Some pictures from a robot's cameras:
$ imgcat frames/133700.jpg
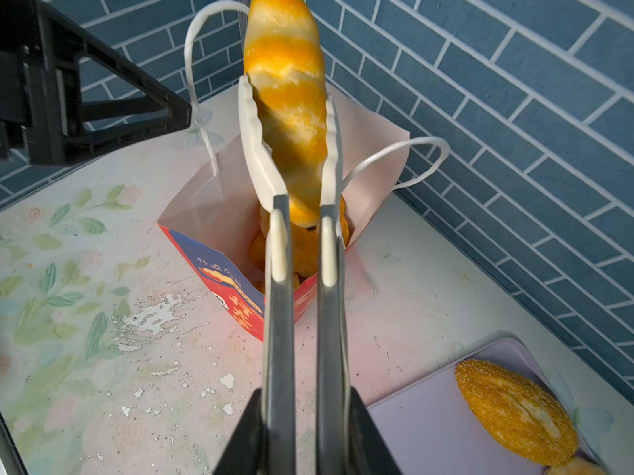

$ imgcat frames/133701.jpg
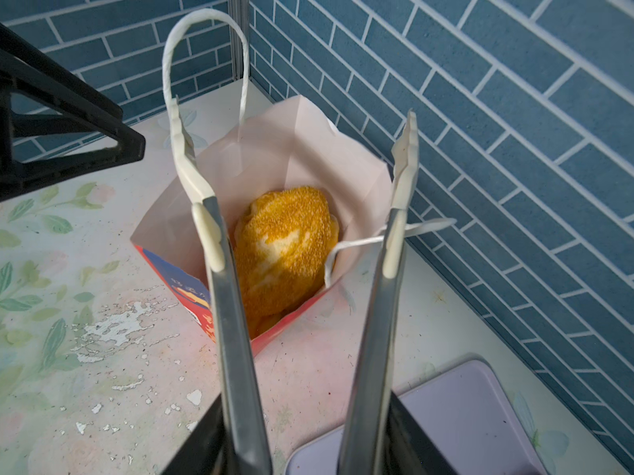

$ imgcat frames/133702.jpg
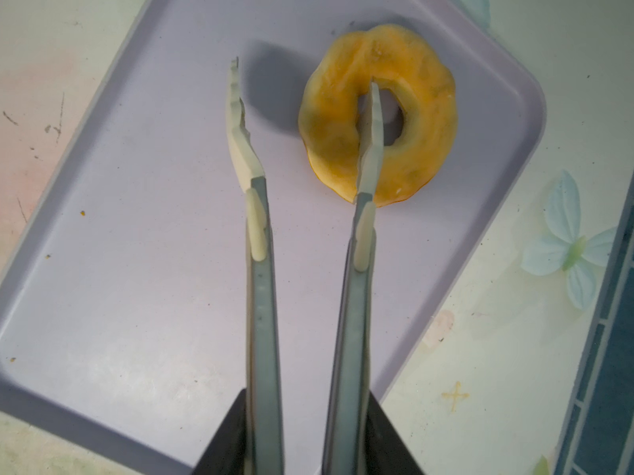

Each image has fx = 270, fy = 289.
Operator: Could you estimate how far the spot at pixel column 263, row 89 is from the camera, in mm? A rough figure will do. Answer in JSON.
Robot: {"result_mm": 185}
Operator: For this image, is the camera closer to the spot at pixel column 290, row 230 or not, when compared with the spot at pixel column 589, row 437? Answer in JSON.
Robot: {"result": true}
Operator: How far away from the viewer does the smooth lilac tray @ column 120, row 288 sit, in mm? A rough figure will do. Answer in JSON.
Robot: {"result_mm": 178}
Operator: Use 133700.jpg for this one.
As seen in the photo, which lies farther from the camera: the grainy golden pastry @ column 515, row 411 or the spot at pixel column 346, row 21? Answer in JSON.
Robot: {"result": "spot at pixel column 346, row 21"}
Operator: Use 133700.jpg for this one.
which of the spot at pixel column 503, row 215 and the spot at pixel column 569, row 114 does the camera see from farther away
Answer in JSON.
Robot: {"result": "spot at pixel column 503, row 215"}
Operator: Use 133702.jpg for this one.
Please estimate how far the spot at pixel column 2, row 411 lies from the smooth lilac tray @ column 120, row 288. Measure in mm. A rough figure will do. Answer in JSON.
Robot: {"result_mm": 105}
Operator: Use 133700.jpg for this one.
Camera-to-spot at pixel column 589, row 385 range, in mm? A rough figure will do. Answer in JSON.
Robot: {"result_mm": 466}
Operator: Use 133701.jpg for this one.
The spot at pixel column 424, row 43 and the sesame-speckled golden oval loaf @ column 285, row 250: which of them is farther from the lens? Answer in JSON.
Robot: {"result": "spot at pixel column 424, row 43"}
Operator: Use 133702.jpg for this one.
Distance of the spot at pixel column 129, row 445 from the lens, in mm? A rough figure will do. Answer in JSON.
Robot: {"result_mm": 186}
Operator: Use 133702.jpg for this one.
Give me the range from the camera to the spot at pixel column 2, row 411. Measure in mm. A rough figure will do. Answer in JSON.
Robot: {"result_mm": 161}
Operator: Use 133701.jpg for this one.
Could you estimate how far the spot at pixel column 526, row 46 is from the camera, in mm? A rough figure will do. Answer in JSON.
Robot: {"result_mm": 307}
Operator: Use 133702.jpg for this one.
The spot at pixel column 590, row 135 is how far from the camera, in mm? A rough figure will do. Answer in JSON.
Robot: {"result_mm": 238}
